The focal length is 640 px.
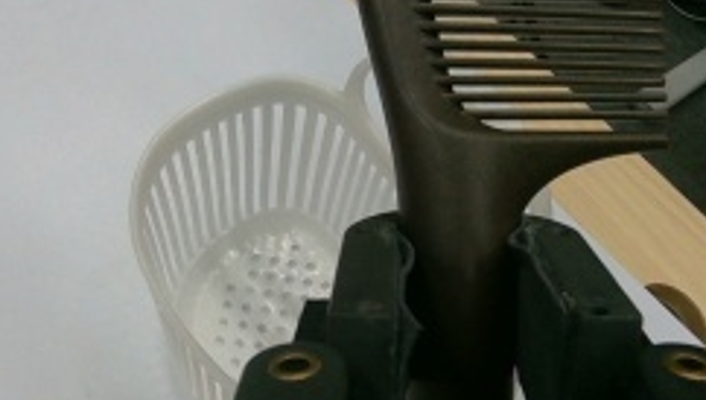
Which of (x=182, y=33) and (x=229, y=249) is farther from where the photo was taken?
(x=182, y=33)

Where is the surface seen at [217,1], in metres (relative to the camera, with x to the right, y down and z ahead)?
(-0.076, -0.113, 0.375)

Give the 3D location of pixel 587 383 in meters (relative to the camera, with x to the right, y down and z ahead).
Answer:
(0.026, 0.021, 0.068)

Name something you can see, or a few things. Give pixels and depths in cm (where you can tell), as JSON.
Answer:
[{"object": "dark brown comb", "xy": [474, 100]}, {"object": "basket", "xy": [237, 243], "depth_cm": 28.5}]

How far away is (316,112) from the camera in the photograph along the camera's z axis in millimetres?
237

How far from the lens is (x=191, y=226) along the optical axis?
252 millimetres

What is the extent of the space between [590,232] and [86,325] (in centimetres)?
26.6

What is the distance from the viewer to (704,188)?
3.988 ft

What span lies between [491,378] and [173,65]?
297 mm

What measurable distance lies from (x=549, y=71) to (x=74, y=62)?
0.999 feet

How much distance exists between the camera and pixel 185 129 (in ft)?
0.723

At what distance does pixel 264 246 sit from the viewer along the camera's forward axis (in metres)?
0.290

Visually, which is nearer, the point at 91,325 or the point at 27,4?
the point at 91,325

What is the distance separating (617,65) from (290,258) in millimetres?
219

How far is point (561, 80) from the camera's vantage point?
0.085m

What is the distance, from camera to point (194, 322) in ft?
0.885

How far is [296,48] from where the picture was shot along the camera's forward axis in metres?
0.366

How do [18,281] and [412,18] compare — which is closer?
[412,18]
